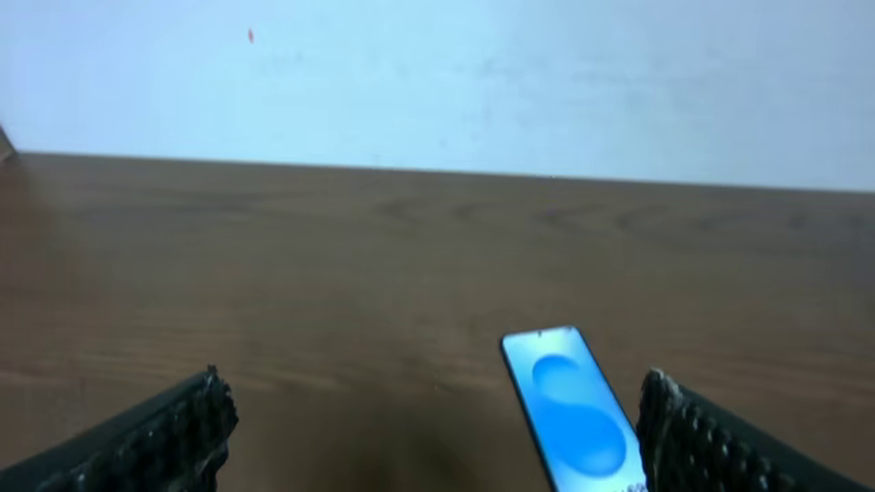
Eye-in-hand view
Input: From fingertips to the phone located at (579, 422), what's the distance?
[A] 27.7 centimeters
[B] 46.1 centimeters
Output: [A] 27.7 centimeters
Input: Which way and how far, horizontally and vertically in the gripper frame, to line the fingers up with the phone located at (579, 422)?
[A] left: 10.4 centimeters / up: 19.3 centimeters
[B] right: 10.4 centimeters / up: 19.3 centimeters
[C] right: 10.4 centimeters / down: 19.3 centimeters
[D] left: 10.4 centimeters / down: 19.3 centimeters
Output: [C] right: 10.4 centimeters / down: 19.3 centimeters
